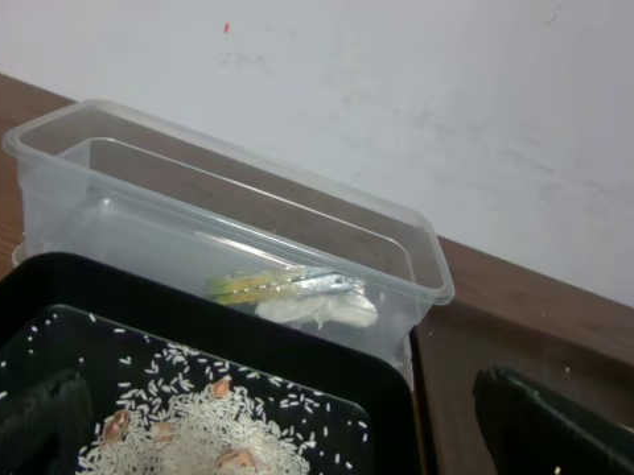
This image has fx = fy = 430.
The camera depth at pixel column 564, row 422 is 0.071 metres.
The distance between the camera and pixel column 562, row 418 comes out to 0.072 metres.
Relative to the camera, pixel column 309, row 53 sits at a depth of 0.535 metres.
The distance separating pixel column 453, row 244 and pixel column 562, row 418 is roughly 0.575 metres.
